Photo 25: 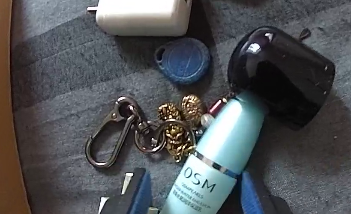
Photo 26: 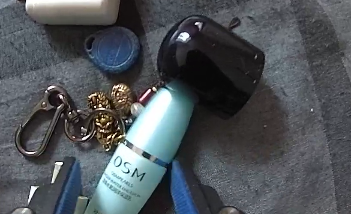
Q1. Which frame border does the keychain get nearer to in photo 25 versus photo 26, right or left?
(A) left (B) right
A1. (B)

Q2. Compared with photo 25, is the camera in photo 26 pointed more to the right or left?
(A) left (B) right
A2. (B)

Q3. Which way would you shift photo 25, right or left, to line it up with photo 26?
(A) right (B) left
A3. (B)

